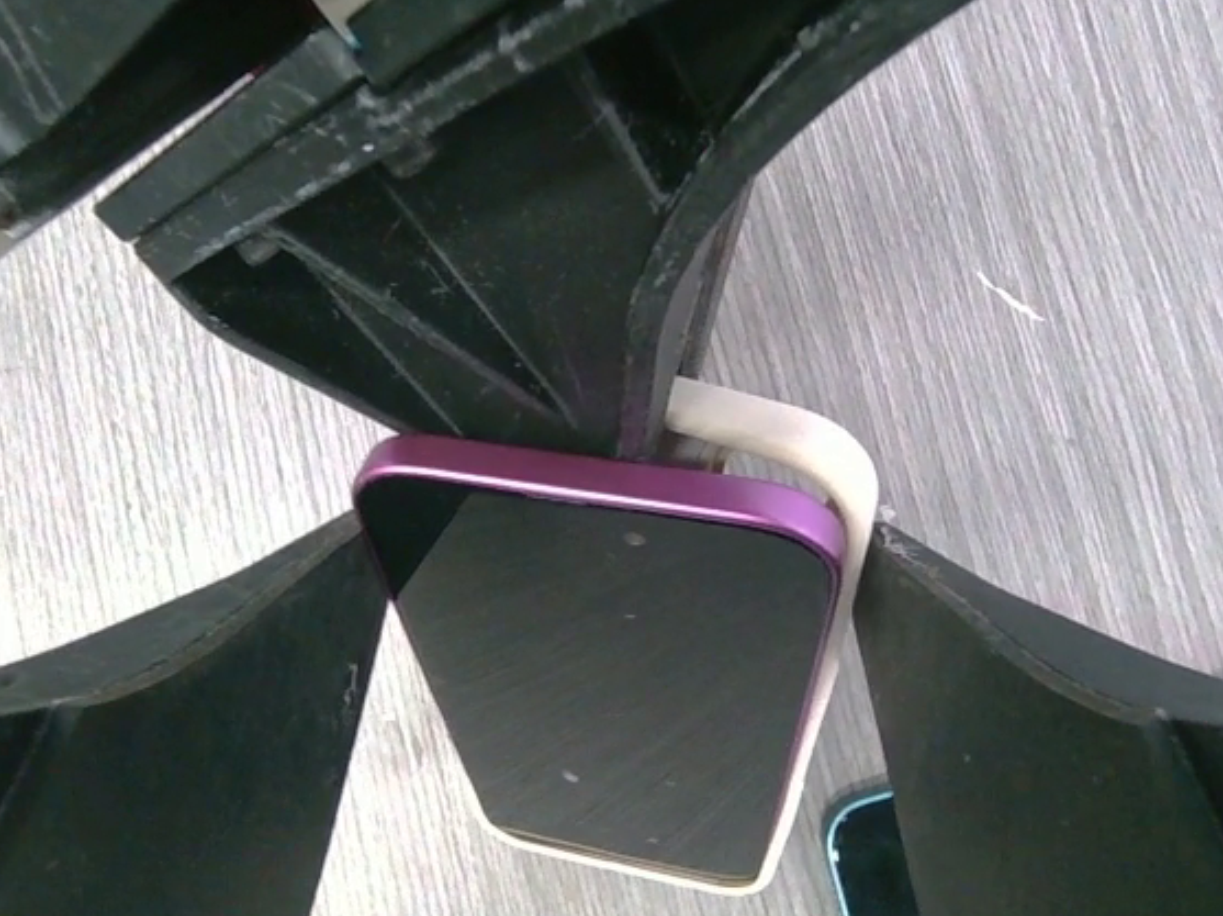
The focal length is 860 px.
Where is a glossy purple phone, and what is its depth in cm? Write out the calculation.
Location: (615, 620)
Edge pixels: (406, 630), (814, 696)
Apparent span = sqrt((814 - 406)^2 + (696 - 630)^2) = 413 px
Physical span: about 6.6 cm
Distance from the camera = focal length * physical span / apparent span = 860 * 6.6 / 413 = 13.7 cm
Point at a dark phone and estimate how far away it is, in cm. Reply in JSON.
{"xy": [864, 851], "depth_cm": 22.7}
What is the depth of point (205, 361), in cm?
23.7
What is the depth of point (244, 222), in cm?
8.2
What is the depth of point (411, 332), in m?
0.11
